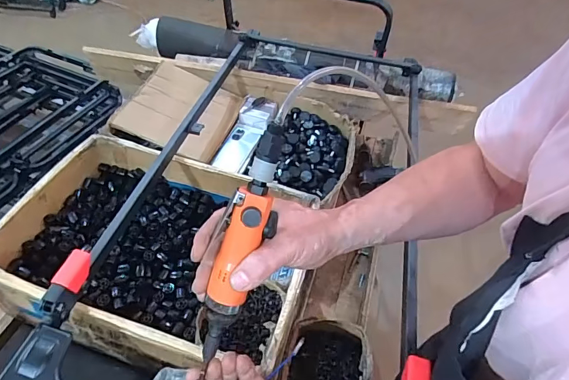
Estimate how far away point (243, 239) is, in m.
0.387
